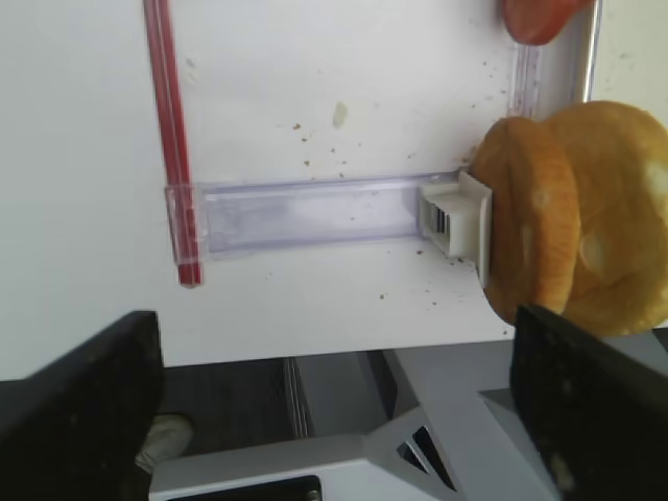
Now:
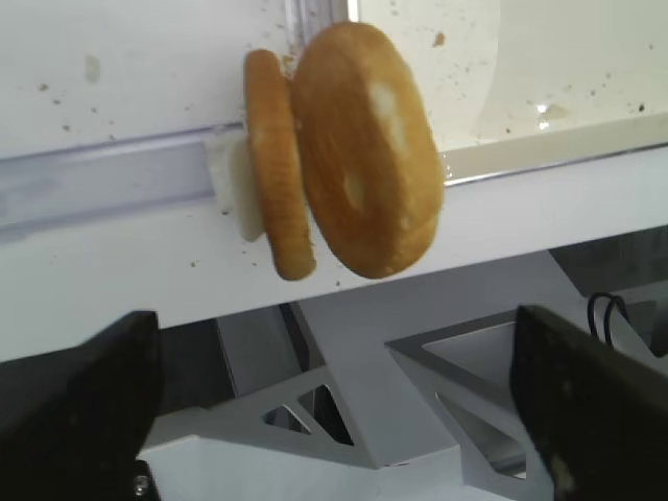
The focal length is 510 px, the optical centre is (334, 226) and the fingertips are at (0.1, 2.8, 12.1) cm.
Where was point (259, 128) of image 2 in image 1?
[545, 192]
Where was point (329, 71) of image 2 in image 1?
[586, 143]
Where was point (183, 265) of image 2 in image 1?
[373, 297]
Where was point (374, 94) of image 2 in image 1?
[650, 172]
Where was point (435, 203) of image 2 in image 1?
out of view
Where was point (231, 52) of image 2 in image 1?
[454, 111]
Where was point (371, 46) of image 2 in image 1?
[648, 130]
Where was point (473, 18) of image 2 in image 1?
out of view
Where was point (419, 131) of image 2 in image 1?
out of view
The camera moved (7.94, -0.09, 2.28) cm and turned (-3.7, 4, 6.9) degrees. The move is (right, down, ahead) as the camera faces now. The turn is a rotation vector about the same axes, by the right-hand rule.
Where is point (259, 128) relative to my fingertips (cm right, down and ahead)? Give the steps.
Same point in image 1: (545, 192)
Lens distortion: small
Corrected for the turn = (545, 192) rotated by (3.7, -4, -6.9) degrees = (499, 137)
Disparity in x = 499 − 259 = 240 px
Pixels from centre = 499 − 334 = 165 px
Depth = (focal length × move right − pixels from centre × move ahead) / disparity = (510 × 7.94 − 165 × 2.28) / 240 = (4049.4 − 376.2) / 240 = 3673.2 / 240 = 15.3 cm
Right of the camera = (x − centre x) × depth / focal length = (259 − 334) × 15.3 / 510 = -2.2 cm
Down from the camera = (y − centre y) × depth / focal length = (128 − 226) × 15.3 / 510 = -2.9 cm
From the fingertips = (right, down, depth) − fingertips = (-2.2, -2.9, 15.3) − (0.1, 2.8, 12.1) = (-2.3, -5.7, 3.2) cm
Between the fingers? no
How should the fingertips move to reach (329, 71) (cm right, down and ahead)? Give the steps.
Same point in image 1: (586, 143)
Lens distortion: small
Corrected for the turn = (586, 143) rotated by (3.7, -4, -6.9) degrees = (533, 85)
Disparity in x = 533 − 329 = 204 px
Pixels from centre = 533 − 334 = 199 px
Depth = (focal length × move right − pixels from centre × move ahead) / disparity = (510 × 7.94 − 199 × 2.28) / 204 = (4049.4 − 453.72) / 204 = 3595.68 / 204 = 17.6 cm
Right of the camera = (x − centre x) × depth / focal length = (329 − 334) × 17.6 / 510 = -0.2 cm
Down from the camera = (y − centre y) × depth / focal length = (71 − 226) × 17.6 / 510 = -5.3 cm
From the fingertips = (right, down, depth) − fingertips = (-0.2, -5.3, 17.6) − (0.1, 2.8, 12.1) = (-0.3, -8.1, 5.5) cm
Between the fingers? no
